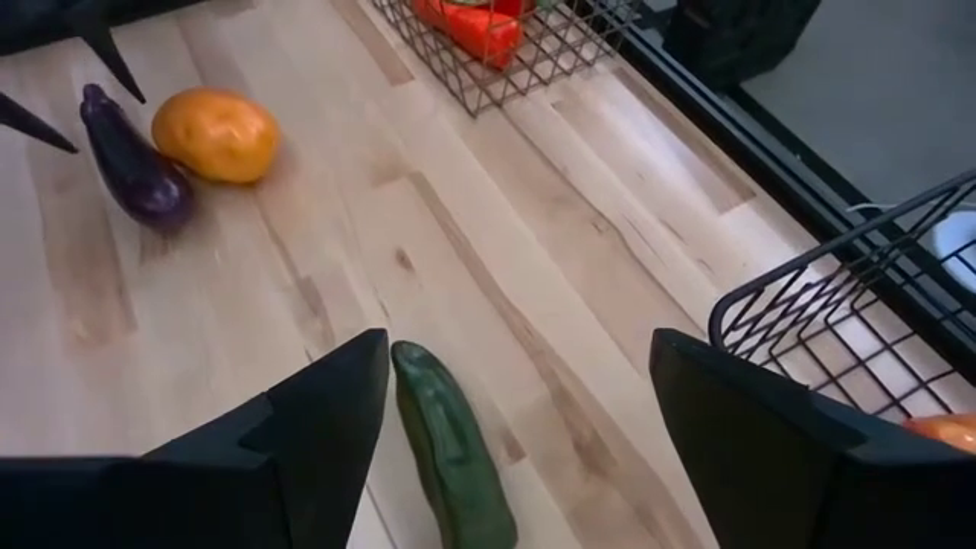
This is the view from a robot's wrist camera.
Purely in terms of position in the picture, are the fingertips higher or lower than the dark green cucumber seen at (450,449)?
higher
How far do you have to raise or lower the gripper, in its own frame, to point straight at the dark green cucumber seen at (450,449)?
119mm down
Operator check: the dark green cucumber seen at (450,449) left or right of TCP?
left
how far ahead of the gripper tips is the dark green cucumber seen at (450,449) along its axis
110mm
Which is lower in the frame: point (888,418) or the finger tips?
point (888,418)
